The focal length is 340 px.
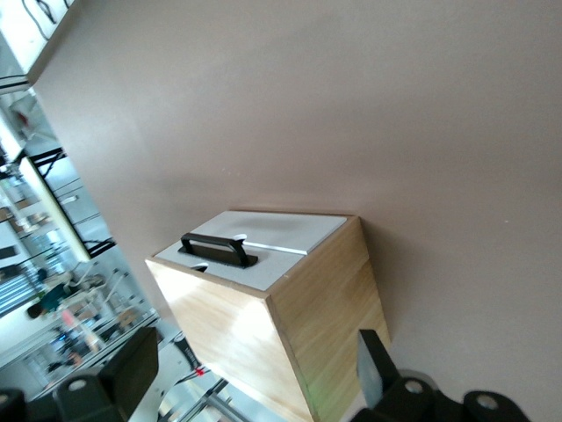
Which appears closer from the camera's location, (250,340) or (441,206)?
(441,206)

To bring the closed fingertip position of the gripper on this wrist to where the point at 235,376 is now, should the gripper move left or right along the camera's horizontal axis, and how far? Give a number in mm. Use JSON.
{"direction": "left", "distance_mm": 72}

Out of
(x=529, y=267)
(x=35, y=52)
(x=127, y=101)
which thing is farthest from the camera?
(x=35, y=52)

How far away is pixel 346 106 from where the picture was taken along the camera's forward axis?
430mm

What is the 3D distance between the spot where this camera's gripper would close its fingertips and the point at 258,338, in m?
0.300

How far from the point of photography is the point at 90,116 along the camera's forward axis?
1065 mm

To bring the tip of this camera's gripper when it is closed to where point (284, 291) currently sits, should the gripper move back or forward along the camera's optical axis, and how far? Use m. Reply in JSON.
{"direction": "forward", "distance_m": 0.242}

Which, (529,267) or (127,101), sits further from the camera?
(127,101)

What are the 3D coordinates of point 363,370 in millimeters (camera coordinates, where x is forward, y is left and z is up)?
(139, -33, -65)

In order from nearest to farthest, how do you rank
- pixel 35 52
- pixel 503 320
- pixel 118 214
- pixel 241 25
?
pixel 503 320, pixel 241 25, pixel 35 52, pixel 118 214

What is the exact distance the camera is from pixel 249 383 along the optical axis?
55.3 cm

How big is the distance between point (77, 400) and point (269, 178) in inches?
20.50

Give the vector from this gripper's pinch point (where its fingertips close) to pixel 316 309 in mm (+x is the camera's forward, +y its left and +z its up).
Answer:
(284, -55, -69)

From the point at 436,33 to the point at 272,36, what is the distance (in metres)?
0.218

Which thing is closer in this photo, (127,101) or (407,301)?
(407,301)

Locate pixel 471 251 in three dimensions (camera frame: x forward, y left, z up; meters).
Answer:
(0.409, -0.229, -0.048)

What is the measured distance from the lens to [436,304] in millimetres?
484

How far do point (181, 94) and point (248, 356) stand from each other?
1.632 feet

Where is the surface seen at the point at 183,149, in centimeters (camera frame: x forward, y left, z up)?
(76.3, 22.5, 14.2)

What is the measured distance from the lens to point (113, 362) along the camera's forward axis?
4.68 inches

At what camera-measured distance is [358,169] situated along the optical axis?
1.524ft

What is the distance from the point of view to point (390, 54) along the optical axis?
363 mm

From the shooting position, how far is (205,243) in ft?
1.853

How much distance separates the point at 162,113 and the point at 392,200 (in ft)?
1.800

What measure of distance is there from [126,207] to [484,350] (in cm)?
116.6

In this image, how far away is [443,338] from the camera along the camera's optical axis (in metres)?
0.507

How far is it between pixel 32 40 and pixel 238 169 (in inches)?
37.65
